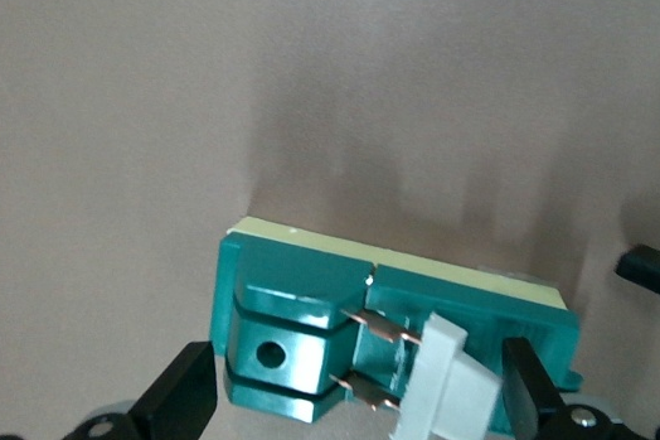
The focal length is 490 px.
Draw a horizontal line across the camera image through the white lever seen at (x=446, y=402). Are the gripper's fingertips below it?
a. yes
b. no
b

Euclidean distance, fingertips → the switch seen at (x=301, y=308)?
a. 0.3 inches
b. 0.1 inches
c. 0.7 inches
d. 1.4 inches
d

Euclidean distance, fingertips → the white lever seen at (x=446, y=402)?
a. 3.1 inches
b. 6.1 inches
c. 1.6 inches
c

